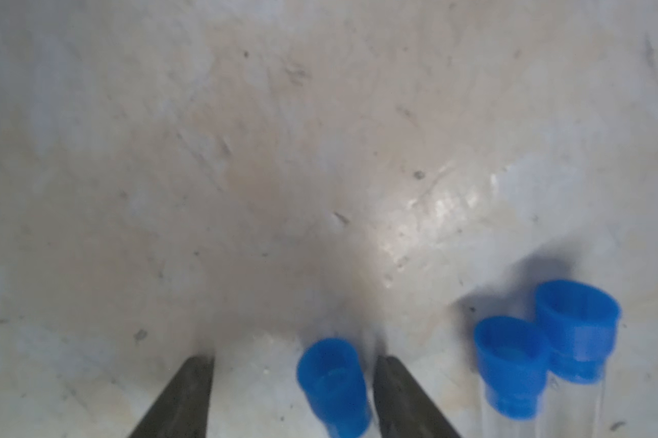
### What is the lateral distance, with direction, from the gripper tips to the small blue cap at [330, 373] (meters)?
The side-to-side move that centers the gripper on the small blue cap at [330, 373] is 0.011 meters to the right.

### How much distance separates the camera from the small blue cap at [330, 373] (meters)?
The range from the camera to the small blue cap at [330, 373] is 0.081 meters.

